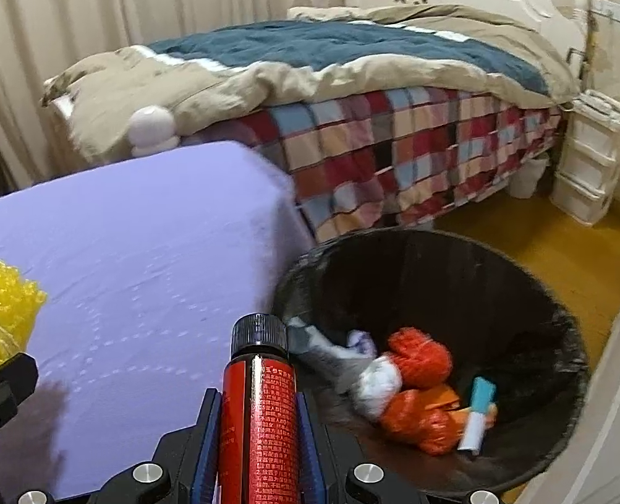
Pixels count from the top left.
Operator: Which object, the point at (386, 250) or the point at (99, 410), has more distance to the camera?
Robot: The point at (386, 250) is farther.
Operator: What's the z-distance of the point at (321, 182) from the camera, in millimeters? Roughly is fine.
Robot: That's 657 mm.
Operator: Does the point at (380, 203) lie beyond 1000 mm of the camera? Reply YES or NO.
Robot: NO
